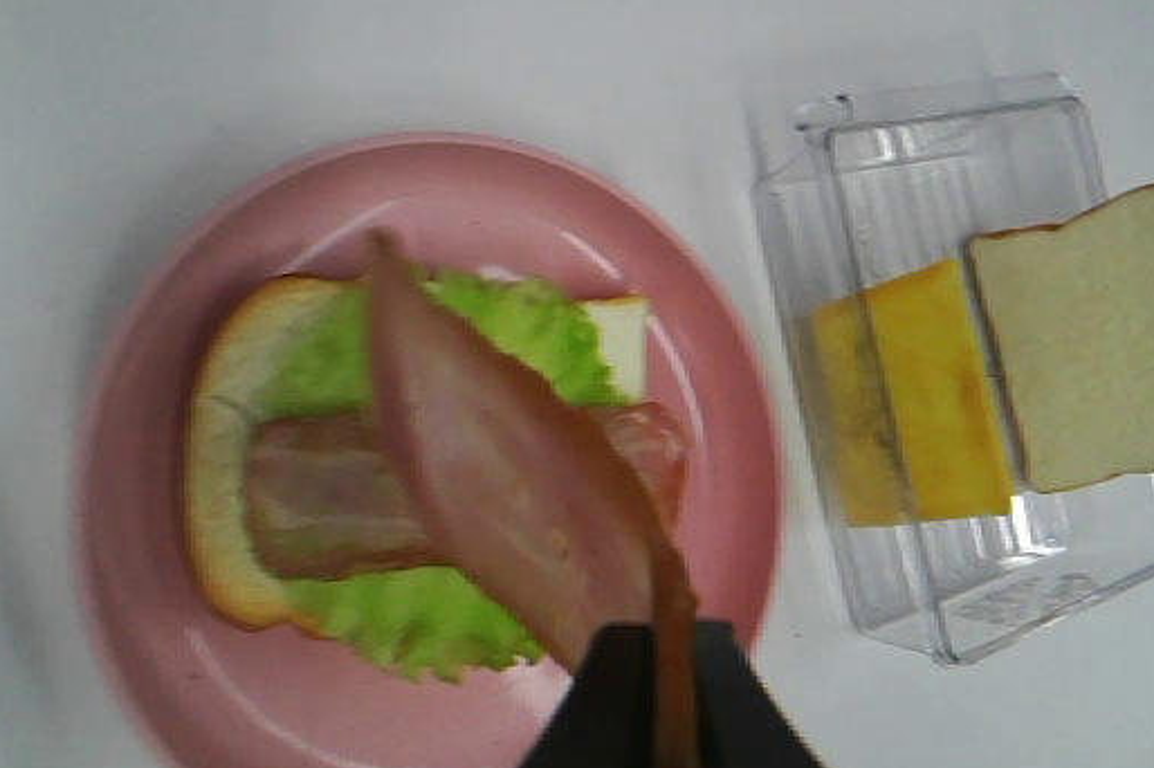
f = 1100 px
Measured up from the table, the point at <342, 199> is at 1.7 cm.
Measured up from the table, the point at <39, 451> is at 0.0 cm.
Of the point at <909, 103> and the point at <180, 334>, the point at <909, 103> is higher.
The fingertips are 21.8 cm off the table.
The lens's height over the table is 32.6 cm.
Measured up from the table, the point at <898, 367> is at 5.7 cm.
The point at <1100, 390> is 4.7 cm above the table.
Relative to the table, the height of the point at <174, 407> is 1.5 cm.
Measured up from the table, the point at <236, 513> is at 2.7 cm.
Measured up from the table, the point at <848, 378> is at 3.2 cm.
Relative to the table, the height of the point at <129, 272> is 0.0 cm.
